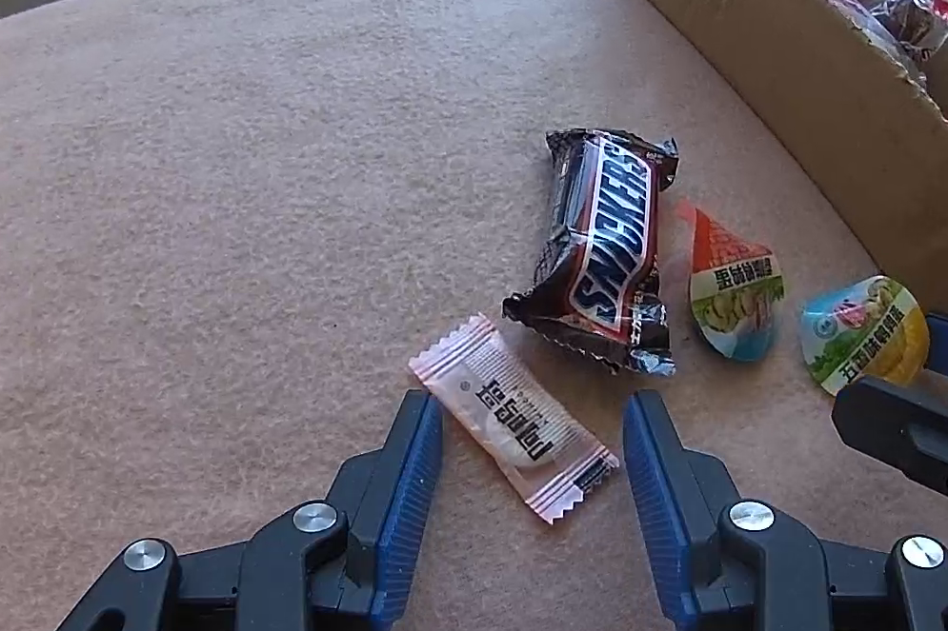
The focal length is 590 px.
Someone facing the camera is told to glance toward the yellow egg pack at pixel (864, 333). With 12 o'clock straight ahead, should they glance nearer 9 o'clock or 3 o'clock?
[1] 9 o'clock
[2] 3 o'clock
1
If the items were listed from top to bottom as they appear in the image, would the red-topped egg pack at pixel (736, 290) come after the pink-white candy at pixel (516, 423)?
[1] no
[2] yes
1
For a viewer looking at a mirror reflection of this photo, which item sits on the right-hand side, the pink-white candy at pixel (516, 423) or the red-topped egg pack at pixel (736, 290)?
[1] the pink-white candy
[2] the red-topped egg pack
1
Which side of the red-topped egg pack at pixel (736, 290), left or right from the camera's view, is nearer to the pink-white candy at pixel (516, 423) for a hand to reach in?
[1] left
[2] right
1
